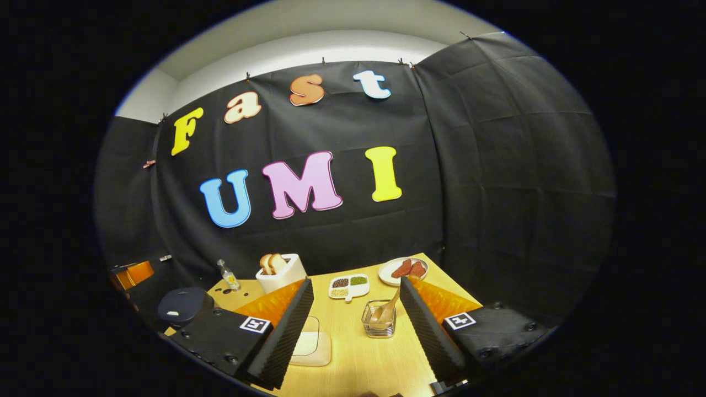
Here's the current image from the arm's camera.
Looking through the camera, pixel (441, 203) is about 1011mm away.
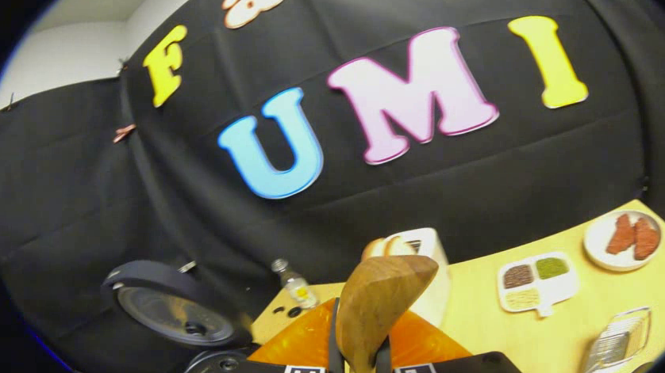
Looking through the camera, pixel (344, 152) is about 672mm away.
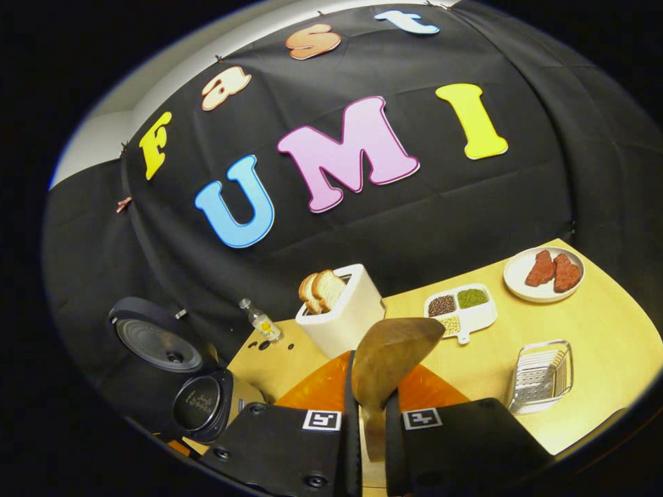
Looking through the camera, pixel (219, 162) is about 681mm away.
